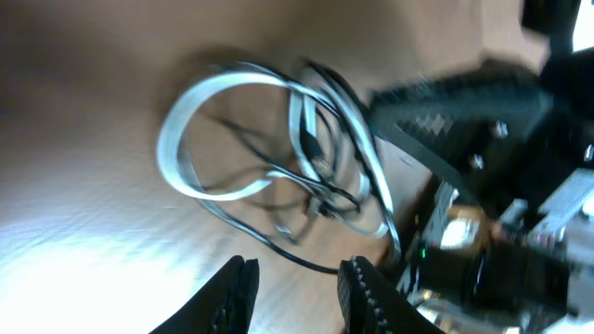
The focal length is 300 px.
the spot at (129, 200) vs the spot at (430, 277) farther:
the spot at (430, 277)
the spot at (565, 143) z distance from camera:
14.1 cm
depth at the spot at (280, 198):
23.3 cm
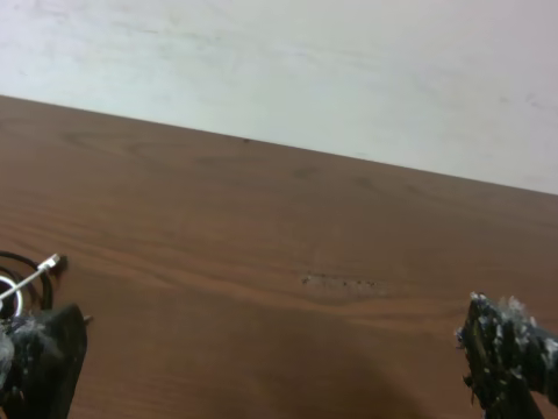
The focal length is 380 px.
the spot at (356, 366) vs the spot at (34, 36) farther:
the spot at (34, 36)
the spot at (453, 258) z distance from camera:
42.3 cm
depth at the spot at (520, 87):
54.3 cm
